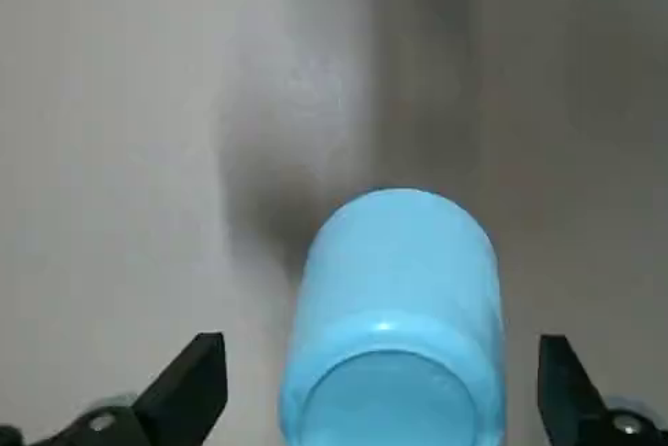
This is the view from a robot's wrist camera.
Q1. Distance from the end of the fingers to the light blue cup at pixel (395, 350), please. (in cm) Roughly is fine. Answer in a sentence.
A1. The separation between the fingertips and the light blue cup at pixel (395, 350) measures 4 centimetres.

